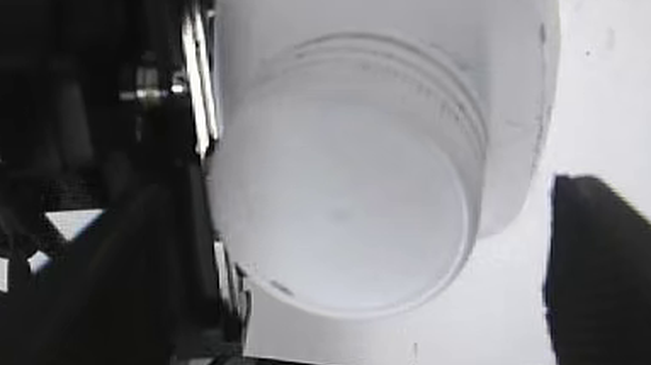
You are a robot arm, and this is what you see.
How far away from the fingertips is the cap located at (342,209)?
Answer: About 0.010 m.
